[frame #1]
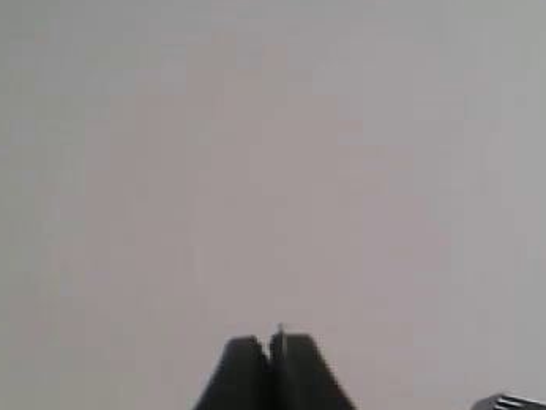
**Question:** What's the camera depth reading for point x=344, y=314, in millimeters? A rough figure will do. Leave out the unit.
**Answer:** 546

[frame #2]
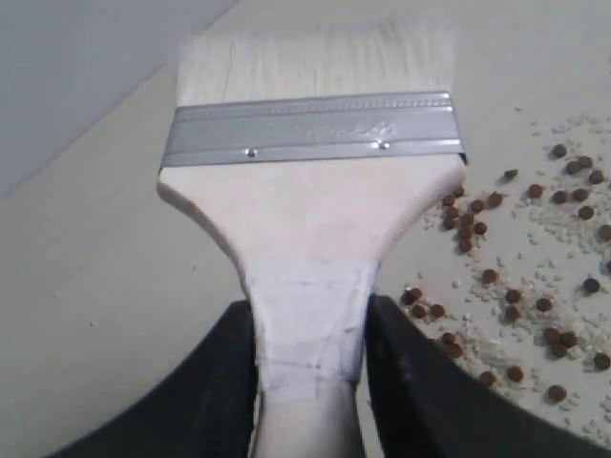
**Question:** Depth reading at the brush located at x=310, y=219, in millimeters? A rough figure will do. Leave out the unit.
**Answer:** 112

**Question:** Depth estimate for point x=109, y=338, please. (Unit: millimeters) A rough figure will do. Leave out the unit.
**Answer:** 377

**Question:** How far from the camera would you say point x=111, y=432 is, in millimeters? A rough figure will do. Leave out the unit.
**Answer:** 61

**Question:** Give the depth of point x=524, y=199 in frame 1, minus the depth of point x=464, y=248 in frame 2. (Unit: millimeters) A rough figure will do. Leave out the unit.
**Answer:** 238

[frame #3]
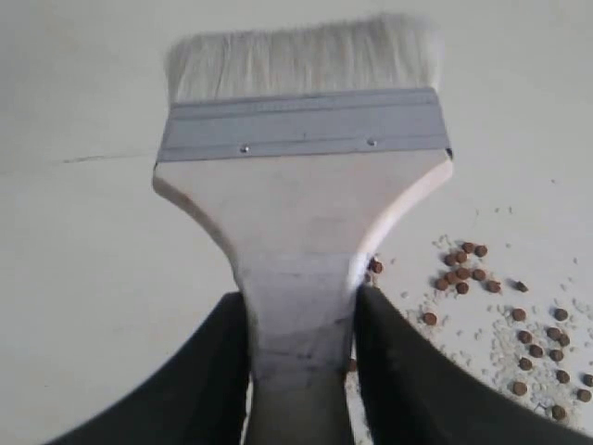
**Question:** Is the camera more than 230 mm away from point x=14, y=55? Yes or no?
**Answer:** yes

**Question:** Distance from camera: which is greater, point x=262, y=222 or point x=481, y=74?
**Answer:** point x=481, y=74

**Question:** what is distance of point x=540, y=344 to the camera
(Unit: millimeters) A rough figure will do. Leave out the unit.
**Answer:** 289

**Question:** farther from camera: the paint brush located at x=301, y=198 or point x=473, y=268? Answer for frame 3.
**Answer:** point x=473, y=268

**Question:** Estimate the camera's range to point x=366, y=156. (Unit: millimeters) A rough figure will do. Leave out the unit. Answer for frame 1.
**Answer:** 534

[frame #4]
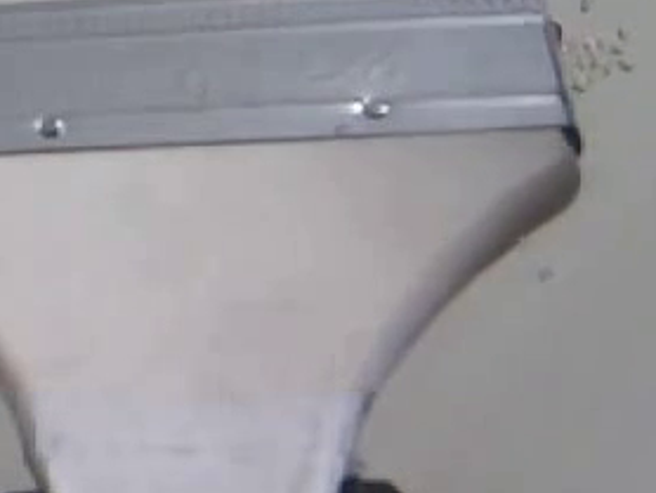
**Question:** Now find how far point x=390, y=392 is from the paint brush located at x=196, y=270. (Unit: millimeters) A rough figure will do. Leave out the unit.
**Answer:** 226

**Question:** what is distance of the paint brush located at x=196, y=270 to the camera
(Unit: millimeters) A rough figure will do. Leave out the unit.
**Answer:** 111

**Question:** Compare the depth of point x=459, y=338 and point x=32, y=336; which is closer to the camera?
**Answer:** point x=32, y=336

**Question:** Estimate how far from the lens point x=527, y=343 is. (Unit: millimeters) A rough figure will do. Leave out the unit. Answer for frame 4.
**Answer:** 341

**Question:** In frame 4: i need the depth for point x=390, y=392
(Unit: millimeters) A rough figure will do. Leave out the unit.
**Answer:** 332

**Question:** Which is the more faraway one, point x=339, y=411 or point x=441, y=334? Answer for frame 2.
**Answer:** point x=441, y=334

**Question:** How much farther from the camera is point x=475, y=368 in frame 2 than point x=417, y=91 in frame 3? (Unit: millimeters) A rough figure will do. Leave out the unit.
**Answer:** 139

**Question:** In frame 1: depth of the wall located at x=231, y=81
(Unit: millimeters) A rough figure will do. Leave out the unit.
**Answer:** 539

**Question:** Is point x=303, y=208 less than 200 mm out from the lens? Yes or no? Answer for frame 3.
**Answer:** yes

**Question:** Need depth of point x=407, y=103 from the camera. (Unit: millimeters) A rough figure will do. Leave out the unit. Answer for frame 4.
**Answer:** 121

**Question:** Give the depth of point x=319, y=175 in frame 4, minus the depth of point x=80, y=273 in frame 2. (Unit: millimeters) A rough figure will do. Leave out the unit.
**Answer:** -301

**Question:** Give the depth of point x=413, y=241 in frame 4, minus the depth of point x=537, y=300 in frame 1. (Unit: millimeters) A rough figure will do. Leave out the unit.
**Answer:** -419

